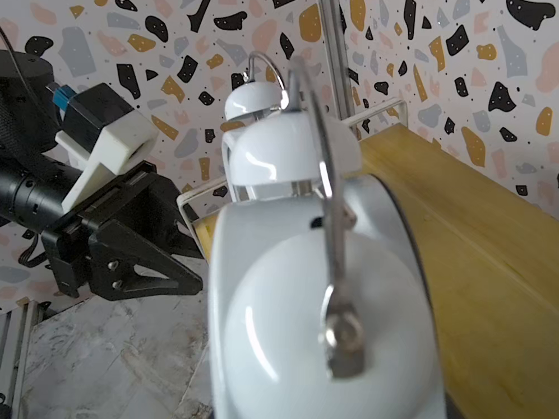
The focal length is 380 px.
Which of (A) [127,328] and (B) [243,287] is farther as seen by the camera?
(A) [127,328]

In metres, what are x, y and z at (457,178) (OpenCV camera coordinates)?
(0.132, -0.021, 0.260)

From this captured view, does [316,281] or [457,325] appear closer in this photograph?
[316,281]

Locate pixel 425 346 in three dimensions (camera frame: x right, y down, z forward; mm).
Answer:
(26, 23, 64)

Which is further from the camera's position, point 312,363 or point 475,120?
point 475,120

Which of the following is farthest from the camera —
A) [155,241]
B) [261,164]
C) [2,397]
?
[2,397]

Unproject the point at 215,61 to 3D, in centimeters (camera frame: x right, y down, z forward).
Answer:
(-11.4, -26.2, 73.1)

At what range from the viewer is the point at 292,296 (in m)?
0.07

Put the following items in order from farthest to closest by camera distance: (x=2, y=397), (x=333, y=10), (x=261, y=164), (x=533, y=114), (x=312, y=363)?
(x=333, y=10), (x=2, y=397), (x=533, y=114), (x=261, y=164), (x=312, y=363)

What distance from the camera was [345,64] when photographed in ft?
2.58

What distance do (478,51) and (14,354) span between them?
0.88m

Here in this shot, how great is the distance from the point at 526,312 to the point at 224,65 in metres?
0.68

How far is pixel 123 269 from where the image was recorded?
12.32 inches

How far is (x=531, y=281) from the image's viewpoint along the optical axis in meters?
0.19

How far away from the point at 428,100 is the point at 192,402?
0.56 metres

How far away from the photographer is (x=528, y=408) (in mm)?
147

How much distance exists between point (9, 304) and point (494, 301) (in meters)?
0.90

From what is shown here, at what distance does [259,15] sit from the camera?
716mm

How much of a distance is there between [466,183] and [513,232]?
54mm

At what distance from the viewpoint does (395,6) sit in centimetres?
56.7

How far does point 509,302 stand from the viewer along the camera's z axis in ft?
0.59

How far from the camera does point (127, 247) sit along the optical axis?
0.30 meters

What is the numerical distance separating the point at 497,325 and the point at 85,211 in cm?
28.2
